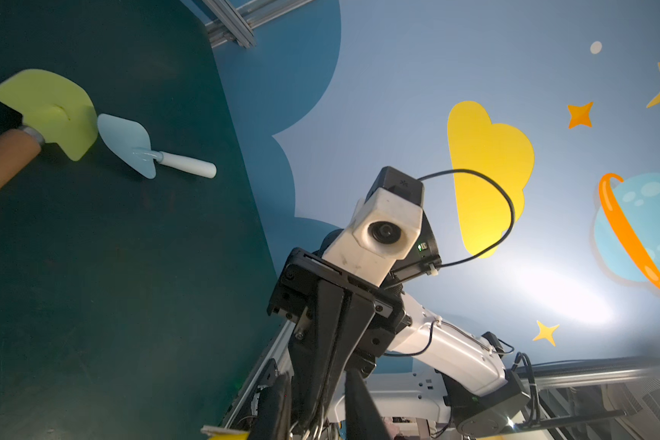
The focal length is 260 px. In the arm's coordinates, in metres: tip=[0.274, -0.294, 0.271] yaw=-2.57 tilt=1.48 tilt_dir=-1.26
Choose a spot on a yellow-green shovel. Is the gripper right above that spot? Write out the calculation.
Yellow-green shovel: at (51, 112)
Spot straight below the gripper: left of the picture
Error right in the picture ≈ -0.101 m (measured parallel to the ground, though from here the point appears right of the landing spot)
Error up in the picture ≈ 0.223 m
Picture right, in the arm's axes = (cos(yaw), sin(yaw)) = (cos(-2.57), sin(-2.57)) = (-0.841, -0.541)
Picture up, in the arm's axes = (-sin(yaw), cos(yaw)) = (0.541, -0.841)
Move = error right * picture right + error up * picture up = -0.101 * (-0.841, -0.541) + 0.223 * (0.541, -0.841) = (0.206, -0.133) m
Target = tip + move = (0.274, -0.294) + (0.206, -0.133) = (0.480, -0.427) m
Length of the move = sqrt(0.206^2 + (-0.133)^2) = 0.245 m
Lined up (within 0.02 m)? 0.245 >= 0.02, so no
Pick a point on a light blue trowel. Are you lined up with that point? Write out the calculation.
Light blue trowel: at (127, 144)
Spot straight below the gripper: left of the picture
Error right in the picture ≈ -0.044 m (measured parallel to the ground, though from here the point appears right of the landing spot)
Error up in the picture ≈ 0.278 m
Picture right, in the arm's axes = (cos(yaw), sin(yaw)) = (cos(-2.57), sin(-2.57)) = (-0.841, -0.541)
Picture up, in the arm's axes = (-sin(yaw), cos(yaw)) = (0.541, -0.841)
Move = error right * picture right + error up * picture up = -0.044 * (-0.841, -0.541) + 0.278 * (0.541, -0.841) = (0.187, -0.210) m
Target = tip + move = (0.274, -0.294) + (0.187, -0.210) = (0.461, -0.504) m
Length of the move = sqrt(0.187^2 + (-0.210)^2) = 0.281 m
Lined up (within 0.02 m)? 0.281 >= 0.02, so no
